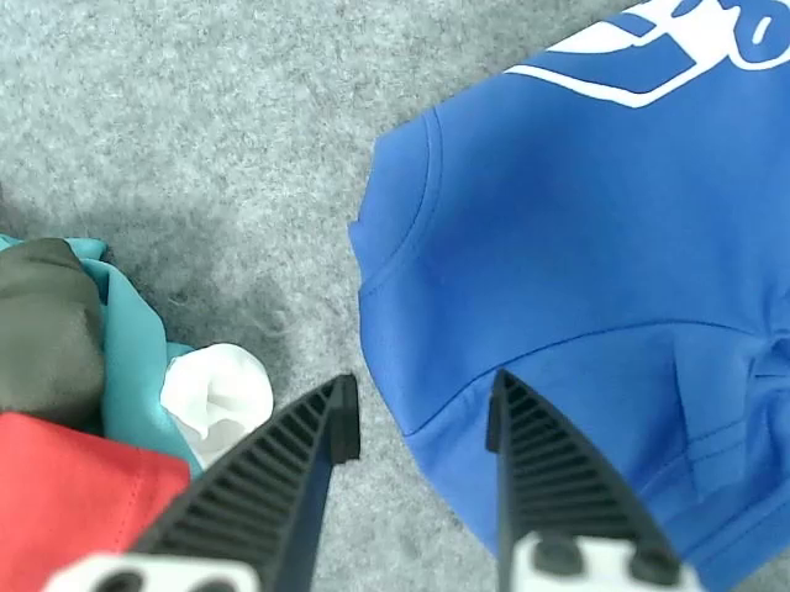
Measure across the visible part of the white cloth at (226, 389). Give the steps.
Physical size ≈ 3.7 cm
Opposite edges: (176, 422), (263, 366)
Size in the image = √((263 − 176)² + (422 − 366)²) = 103 px
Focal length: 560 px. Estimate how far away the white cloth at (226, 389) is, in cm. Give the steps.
Distance from the camera = focal length × physical size ÷ size in the image = 560 × 3.7 ÷ 103 = 20.1 cm
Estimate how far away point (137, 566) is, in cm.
7.2
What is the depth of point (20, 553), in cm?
15.3
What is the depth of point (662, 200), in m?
0.207
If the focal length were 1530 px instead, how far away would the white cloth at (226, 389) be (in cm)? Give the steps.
Distance from the camera = focal length × physical size ÷ size in the image = 1530 × 3.7 ÷ 103 = 55.0 cm
